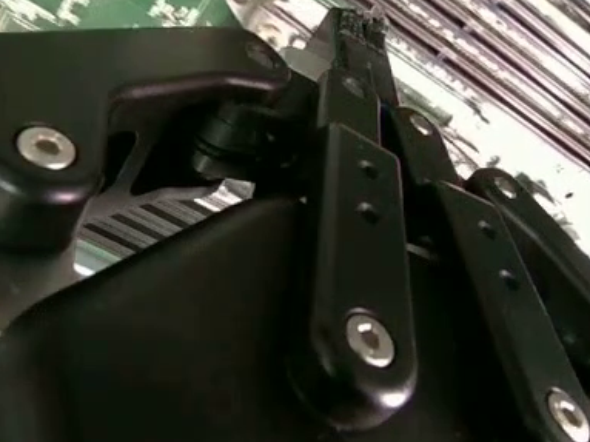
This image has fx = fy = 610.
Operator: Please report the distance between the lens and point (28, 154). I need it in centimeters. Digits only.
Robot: 7.2
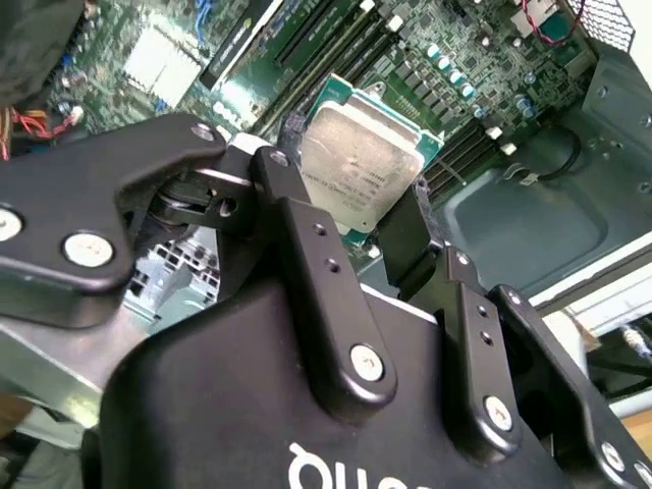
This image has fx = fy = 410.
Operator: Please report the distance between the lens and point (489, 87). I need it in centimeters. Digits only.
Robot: 30.4
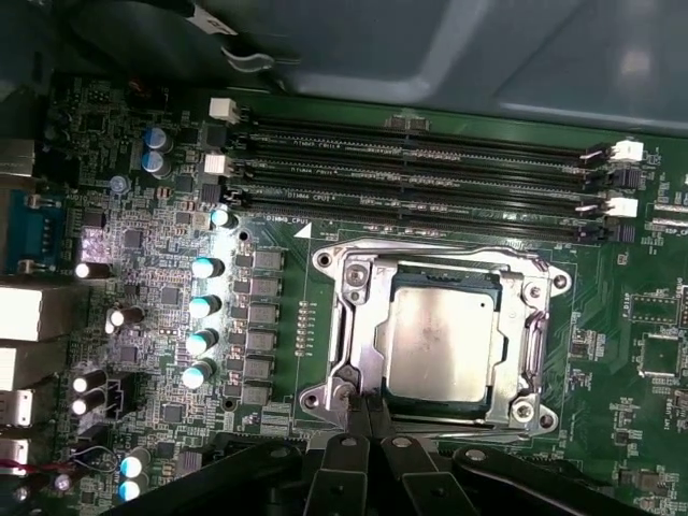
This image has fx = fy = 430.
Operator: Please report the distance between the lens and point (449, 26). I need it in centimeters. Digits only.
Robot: 11.7
